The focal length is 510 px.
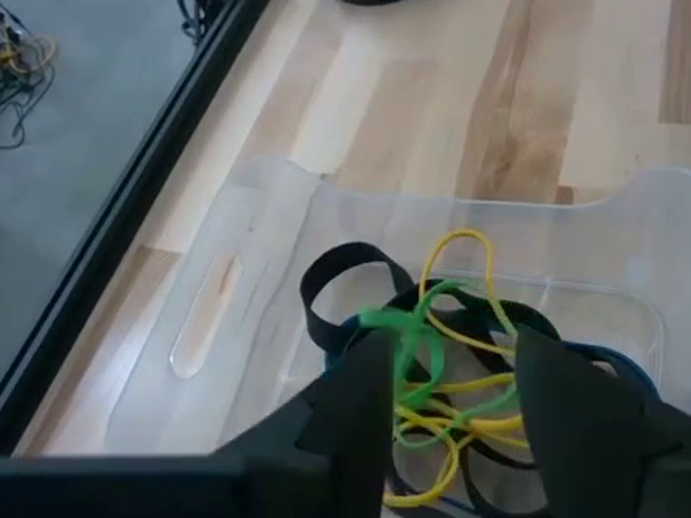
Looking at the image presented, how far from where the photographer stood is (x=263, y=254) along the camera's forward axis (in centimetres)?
31.3

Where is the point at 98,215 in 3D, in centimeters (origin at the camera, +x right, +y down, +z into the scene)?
(-16.6, -3.0, 36.6)

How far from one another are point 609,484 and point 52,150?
2521mm

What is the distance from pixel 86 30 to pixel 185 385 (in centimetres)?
286.2

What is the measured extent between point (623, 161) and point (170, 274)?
276mm

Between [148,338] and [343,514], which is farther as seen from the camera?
[148,338]

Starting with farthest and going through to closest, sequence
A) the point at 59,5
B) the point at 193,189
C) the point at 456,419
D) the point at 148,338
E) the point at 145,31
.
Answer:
1. the point at 59,5
2. the point at 145,31
3. the point at 193,189
4. the point at 148,338
5. the point at 456,419

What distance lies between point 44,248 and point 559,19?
2013mm

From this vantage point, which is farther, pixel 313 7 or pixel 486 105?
pixel 313 7

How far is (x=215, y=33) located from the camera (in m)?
0.422

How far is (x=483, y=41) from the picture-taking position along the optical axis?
0.324 meters

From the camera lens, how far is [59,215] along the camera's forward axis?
77.96 inches

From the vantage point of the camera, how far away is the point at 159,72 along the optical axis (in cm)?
218.2

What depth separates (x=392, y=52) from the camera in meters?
0.354

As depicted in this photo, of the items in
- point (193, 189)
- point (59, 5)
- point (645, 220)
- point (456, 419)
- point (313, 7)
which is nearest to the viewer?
point (456, 419)

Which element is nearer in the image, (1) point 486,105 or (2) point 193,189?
(1) point 486,105

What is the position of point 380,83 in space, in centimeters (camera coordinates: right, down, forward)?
(2.5, -12.0, 34.4)

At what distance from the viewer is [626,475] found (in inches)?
2.29

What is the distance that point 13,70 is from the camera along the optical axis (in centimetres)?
262.2

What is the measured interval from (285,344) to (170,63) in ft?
7.214

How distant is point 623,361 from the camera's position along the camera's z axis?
179 millimetres

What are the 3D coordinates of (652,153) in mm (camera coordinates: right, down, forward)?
(157, -54, 239)

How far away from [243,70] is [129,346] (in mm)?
227
